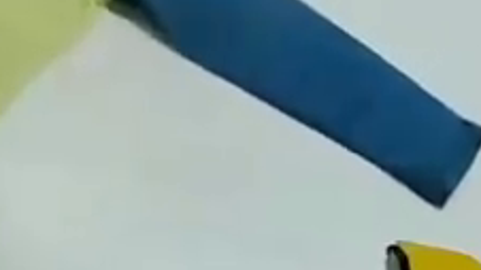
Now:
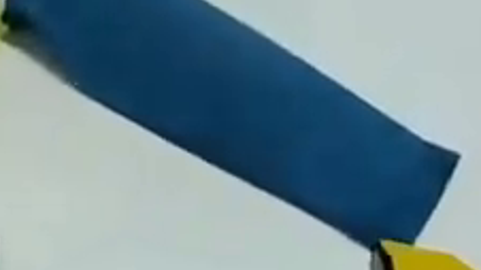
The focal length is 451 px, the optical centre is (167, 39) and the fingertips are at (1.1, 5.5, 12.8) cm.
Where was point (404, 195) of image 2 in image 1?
[443, 157]
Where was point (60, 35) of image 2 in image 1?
[160, 6]
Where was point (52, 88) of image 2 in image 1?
[155, 52]
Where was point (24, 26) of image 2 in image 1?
out of view
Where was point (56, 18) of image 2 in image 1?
out of view
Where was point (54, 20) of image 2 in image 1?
out of view
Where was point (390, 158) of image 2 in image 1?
[432, 127]
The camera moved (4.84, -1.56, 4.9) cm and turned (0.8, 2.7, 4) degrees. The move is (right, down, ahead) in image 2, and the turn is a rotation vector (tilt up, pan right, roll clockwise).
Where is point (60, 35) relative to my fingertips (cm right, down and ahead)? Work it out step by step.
Same point in image 1: (160, 6)
Lens distortion: small
Without the rotation = (160, 6) rotated by (-0.8, -2.7, -4) degrees = (137, 14)
Disparity in x = 137 - 60 = 77 px
Pixels from centre = 137 - 167 = -30 px
Depth = (focal length · move right - pixels from centre · move ahead) / disparity = (451 · 4.84 - (-30) · 4.9) / 77 = (2182.84 - (-147)) / 77 = 2329.84 / 77 = 30.3 cm
Right of the camera = (x - centre x) · depth / focal length = (60 - 167) · 30.3 / 451 = -7.2 cm
Down from the camera = (y - centre y) · depth / focal length = (35 - 39) · 30.3 / 451 = -0.3 cm
Offset = (right, down, depth) - fingertips = (-7.2, -0.3, 30.3) - (1.1, 5.5, 12.8) = (-8.3, -5.8, 17.5) cm
Between the fingers? no
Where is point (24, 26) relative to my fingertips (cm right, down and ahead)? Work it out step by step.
Same point in image 1: out of view, so can't triangulate
Depth ≈ 30.4 cm
Right of the camera ≈ -10.0 cm
Down from the camera ≈ -0.9 cm
Offset = (right, down, depth) - fingertips = (-10.0, -0.9, 30.4) - (1.1, 5.5, 12.8) = (-11.1, -6.4, 17.6) cm
Between the fingers? no
